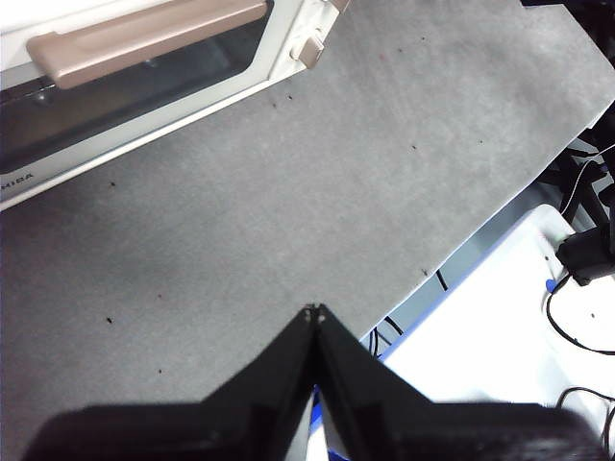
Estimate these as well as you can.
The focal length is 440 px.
[INFO] distance from camera to point (553,133): 661mm
[INFO] relative depth point (392,107) wrt point (87,386): 220mm
[INFO] deeper object, point (36,369) vs point (247,139): Point (247,139)
[INFO] nearest to cam (point (290,107)|point (135,23)): Point (135,23)
